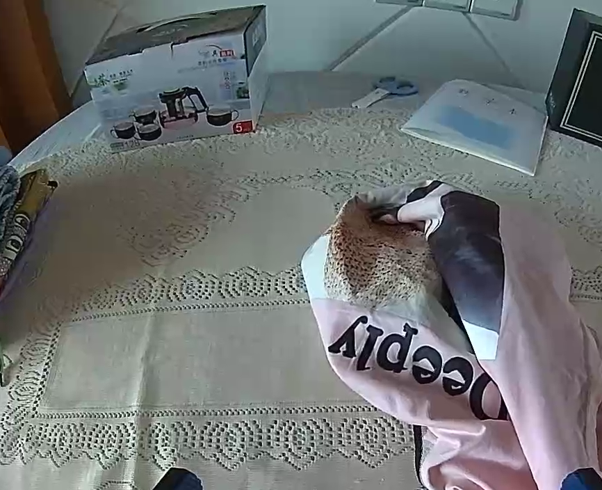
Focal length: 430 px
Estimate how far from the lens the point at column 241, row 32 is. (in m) That's 0.425 meters.
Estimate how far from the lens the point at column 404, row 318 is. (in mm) About 254 millimeters from the camera.
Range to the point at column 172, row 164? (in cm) Estimated at 48.8 centimeters.
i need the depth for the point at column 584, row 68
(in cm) Its depth is about 44.0 centimeters.
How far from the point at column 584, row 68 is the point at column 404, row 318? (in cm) Just about 45.1 centimeters.
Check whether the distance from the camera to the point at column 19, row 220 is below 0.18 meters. no
